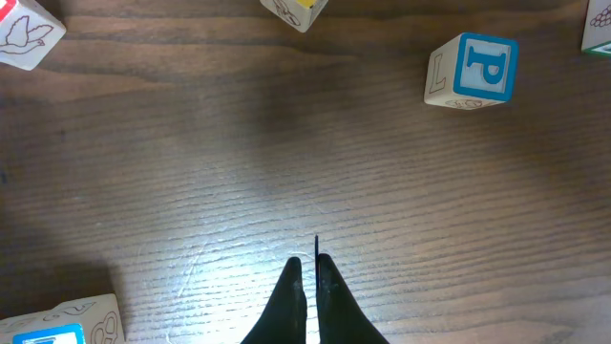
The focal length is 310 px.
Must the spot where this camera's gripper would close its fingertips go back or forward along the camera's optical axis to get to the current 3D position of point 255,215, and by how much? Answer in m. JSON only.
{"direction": "forward", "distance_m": 0.077}

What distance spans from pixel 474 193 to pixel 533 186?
0.037m

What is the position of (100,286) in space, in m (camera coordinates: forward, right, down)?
(0.167, -0.110, 0.063)

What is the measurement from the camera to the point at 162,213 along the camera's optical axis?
16.8cm

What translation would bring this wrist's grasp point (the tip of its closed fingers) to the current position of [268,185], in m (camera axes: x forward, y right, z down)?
(0.077, -0.019, -0.026)

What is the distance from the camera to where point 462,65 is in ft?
0.477

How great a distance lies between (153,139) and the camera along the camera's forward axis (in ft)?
0.544

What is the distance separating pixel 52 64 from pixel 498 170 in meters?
0.254

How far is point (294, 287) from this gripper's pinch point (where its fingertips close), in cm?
2.3

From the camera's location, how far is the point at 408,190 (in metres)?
0.178

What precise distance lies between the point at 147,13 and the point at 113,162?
0.081 meters

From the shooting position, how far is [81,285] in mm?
167

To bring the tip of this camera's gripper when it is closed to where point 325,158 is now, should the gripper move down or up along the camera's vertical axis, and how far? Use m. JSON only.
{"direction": "up", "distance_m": 0.042}

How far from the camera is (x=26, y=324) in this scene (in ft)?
0.494

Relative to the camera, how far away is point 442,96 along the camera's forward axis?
0.157 meters

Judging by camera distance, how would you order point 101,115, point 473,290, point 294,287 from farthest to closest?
point 473,290 > point 101,115 > point 294,287

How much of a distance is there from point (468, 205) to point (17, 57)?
25.0cm

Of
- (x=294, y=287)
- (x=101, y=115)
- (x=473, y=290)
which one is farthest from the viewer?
(x=473, y=290)

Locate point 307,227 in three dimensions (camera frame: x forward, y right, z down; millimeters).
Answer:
(174, 3, 32)

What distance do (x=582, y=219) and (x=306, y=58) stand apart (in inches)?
7.57

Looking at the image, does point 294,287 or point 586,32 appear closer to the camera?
point 294,287

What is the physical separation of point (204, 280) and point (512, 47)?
0.646 feet

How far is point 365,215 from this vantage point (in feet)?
0.580

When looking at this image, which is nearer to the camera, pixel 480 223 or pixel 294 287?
pixel 294 287

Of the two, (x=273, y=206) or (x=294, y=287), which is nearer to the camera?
(x=294, y=287)

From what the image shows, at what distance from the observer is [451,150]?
0.179m

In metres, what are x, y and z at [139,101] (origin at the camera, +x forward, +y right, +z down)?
(0.164, -0.087, -0.037)
